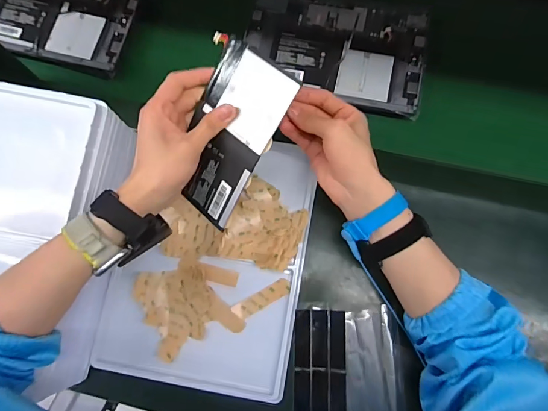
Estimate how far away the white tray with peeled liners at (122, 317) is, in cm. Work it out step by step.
Opposite edges: (277, 143), (226, 395)
Actual size ≈ 33.2 cm
Apparent size = √((277 - 226)² + (395 - 143)²) = 257 px
Focal length ≈ 370 px
Distance = focal length × actual size / apparent size = 370 × 33.2 / 257 = 47.8 cm
